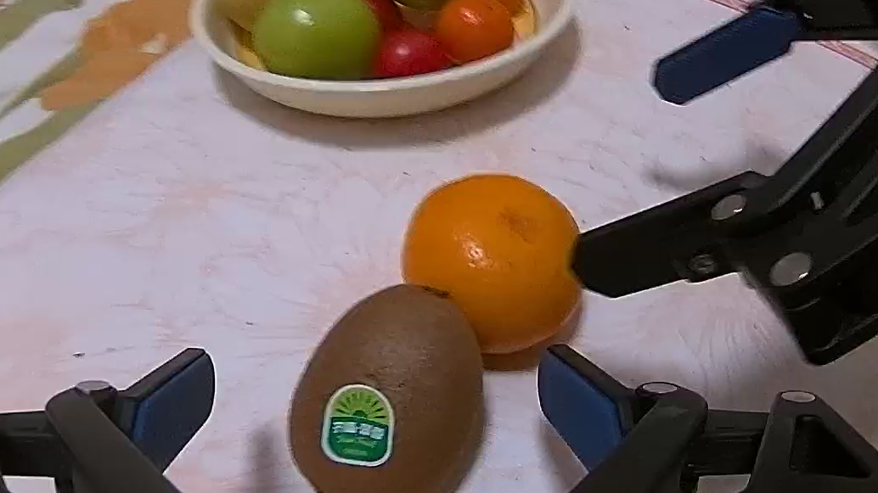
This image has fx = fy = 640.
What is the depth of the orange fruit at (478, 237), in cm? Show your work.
Actual span ≈ 5.7 cm
Opposite edges: (430, 193), (567, 318)
Span in pixels = √((567 - 430)² + (318 - 193)²) = 185 px
Depth = focal length · actual span / span in pixels = 640 · 5.7 / 185 = 19.7 cm
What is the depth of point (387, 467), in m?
0.15
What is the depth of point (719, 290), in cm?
20.7
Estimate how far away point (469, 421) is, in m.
0.16
